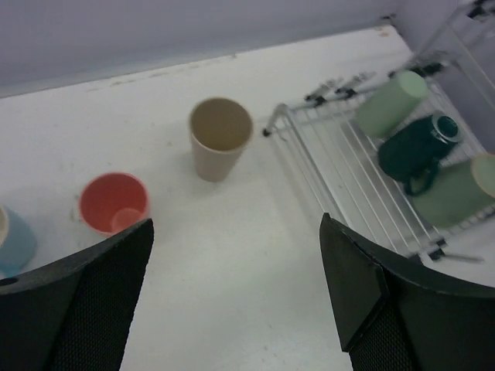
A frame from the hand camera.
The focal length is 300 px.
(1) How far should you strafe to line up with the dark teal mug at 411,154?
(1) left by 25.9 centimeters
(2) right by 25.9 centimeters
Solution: (2) right by 25.9 centimeters
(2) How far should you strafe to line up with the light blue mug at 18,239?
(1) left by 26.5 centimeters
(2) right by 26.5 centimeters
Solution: (1) left by 26.5 centimeters
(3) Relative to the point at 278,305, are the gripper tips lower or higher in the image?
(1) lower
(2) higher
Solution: (2) higher
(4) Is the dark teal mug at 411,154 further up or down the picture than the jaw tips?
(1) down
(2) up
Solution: (2) up
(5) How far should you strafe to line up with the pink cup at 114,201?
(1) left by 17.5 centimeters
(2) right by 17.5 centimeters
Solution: (1) left by 17.5 centimeters
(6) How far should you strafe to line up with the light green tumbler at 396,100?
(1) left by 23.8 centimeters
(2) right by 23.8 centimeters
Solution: (2) right by 23.8 centimeters
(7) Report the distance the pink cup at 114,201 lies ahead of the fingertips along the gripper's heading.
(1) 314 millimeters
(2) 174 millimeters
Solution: (2) 174 millimeters
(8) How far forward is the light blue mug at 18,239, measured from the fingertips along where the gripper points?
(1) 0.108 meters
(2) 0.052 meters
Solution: (1) 0.108 meters
